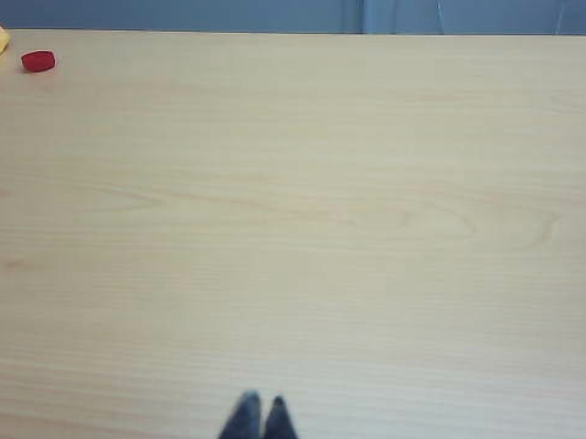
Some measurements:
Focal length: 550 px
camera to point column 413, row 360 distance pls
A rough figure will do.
About 11 in from the camera.
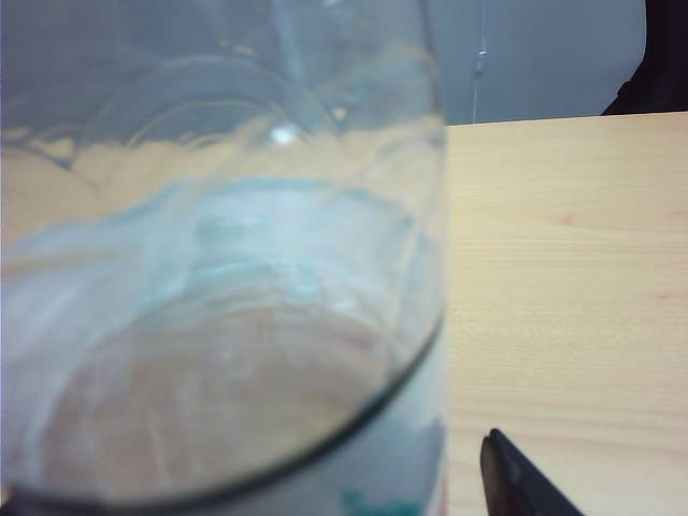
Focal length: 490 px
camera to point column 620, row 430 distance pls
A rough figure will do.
About 7 in from the camera.
